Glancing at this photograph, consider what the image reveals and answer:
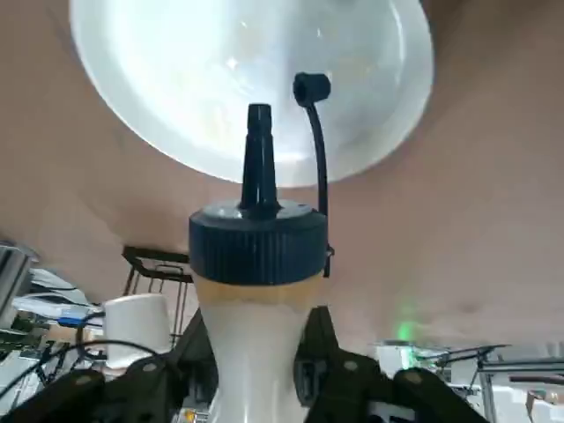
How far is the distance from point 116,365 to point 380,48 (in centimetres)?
47.3

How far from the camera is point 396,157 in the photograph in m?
0.257

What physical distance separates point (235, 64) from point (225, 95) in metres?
0.026

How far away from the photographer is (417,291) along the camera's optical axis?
560 mm

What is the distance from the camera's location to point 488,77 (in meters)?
0.186

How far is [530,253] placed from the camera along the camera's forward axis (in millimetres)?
380

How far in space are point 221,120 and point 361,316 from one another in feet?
2.230

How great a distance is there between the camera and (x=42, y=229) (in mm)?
501

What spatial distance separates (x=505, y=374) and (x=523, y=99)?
2009mm

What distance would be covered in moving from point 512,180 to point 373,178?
0.350ft

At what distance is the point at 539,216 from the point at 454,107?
178 millimetres

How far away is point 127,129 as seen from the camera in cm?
26.4

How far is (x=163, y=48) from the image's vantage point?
0.184 metres

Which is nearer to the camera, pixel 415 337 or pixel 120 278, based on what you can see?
pixel 120 278

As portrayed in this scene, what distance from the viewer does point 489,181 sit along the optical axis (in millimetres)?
271

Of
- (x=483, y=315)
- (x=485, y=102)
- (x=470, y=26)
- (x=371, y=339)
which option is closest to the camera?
(x=470, y=26)

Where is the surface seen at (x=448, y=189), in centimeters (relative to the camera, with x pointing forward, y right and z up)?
(28.8, 13.9, 2.1)

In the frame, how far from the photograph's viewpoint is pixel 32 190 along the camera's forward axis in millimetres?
383

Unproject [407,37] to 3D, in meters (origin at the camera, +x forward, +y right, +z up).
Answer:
(0.156, 0.057, 0.082)

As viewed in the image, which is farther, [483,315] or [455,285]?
[483,315]

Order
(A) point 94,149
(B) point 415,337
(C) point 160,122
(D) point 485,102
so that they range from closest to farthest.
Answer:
(D) point 485,102 < (C) point 160,122 < (A) point 94,149 < (B) point 415,337

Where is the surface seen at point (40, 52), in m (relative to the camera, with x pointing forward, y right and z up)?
(0.206, -0.149, 0.099)

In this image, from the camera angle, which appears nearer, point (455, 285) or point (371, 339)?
point (455, 285)
